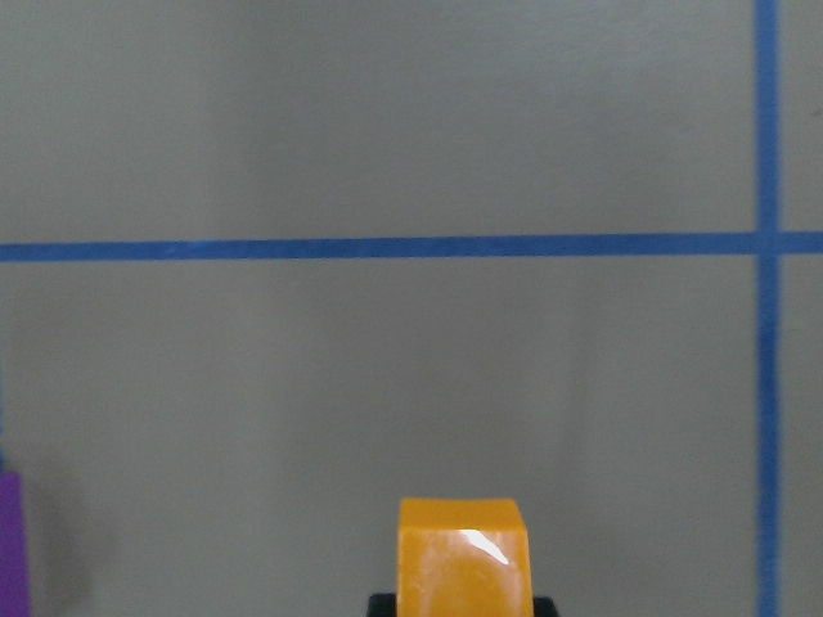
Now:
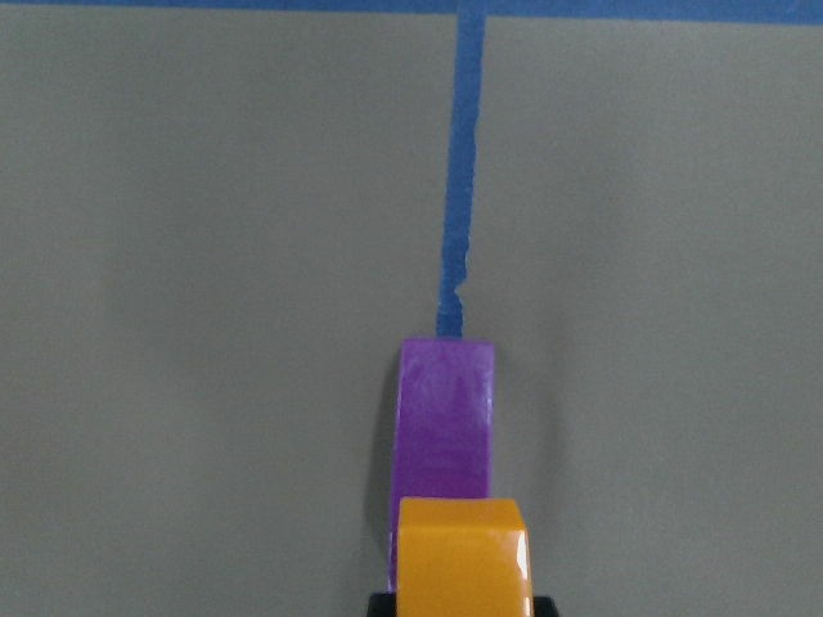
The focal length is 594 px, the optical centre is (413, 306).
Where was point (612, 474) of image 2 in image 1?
[85, 560]
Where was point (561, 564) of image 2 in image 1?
out of view
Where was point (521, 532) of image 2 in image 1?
moved
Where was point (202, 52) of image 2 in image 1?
out of view
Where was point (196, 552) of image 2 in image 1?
out of view
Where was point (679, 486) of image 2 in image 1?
[125, 567]
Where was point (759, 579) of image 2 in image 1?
out of view
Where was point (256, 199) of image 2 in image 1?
out of view
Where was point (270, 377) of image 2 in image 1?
out of view
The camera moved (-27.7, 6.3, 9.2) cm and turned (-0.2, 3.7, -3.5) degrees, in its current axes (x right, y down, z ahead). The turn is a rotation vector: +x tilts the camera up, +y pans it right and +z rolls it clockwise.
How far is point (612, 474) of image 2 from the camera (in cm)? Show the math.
Match in image 1: (85, 560)
Lens distortion: small
With the camera's turn undone = (85, 560) rotated by (0.2, -3.7, 3.5) degrees = (18, 545)
Disparity in x = 18 - 612 = -594 px
Pixels from centre = 18 - 413 = -395 px
Depth = (focal length * move right - pixels from centre * move ahead) / disparity = (594 * (-27.7) - (-395) * 9.2) / (-594) = (-16453.8 - (-3634)) / (-594) = -12819.8 / (-594) = 21.6 cm
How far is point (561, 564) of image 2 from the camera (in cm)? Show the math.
Match in image 1: out of view, so can't triangulate
Depth by eye ~ 21.8 cm
